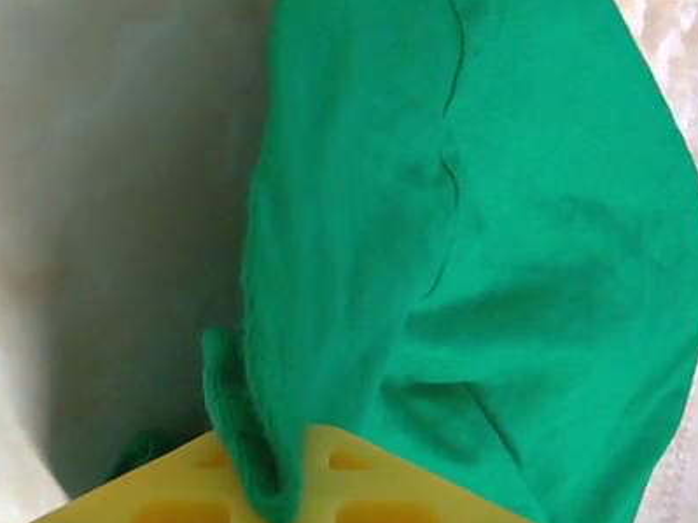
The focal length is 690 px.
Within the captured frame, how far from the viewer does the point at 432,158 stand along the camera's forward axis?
21.9 cm

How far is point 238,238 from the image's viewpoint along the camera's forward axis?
182 millimetres

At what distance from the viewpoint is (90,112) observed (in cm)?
13.9

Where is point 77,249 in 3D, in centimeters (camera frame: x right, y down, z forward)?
(-6.0, -0.3, 14.7)

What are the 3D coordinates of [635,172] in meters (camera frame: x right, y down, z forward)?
(0.130, -0.041, 0.324)

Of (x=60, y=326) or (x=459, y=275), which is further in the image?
(x=459, y=275)

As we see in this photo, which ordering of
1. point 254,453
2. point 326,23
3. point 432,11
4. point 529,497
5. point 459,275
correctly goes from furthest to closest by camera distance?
point 529,497 → point 459,275 → point 432,11 → point 326,23 → point 254,453

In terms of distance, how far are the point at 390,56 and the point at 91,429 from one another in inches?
5.03

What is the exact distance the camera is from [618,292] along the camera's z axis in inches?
13.33

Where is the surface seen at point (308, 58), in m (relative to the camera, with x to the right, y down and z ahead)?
(-0.010, -0.051, 0.171)

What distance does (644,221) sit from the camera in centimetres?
34.6

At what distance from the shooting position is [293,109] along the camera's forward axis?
0.166 m

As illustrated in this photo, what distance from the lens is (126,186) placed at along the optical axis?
0.151 m

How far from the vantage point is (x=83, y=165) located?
0.141m

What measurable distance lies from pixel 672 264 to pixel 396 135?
0.238m

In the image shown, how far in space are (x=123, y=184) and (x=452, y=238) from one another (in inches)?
4.86

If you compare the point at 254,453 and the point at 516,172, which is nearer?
the point at 254,453

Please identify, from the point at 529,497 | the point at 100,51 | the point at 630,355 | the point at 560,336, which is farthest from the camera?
the point at 630,355

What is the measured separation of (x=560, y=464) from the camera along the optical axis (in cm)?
36.3

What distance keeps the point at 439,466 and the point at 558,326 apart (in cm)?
8.3

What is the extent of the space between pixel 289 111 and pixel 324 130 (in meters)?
0.015

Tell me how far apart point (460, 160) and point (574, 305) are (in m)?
0.111

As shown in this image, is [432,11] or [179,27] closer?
[179,27]
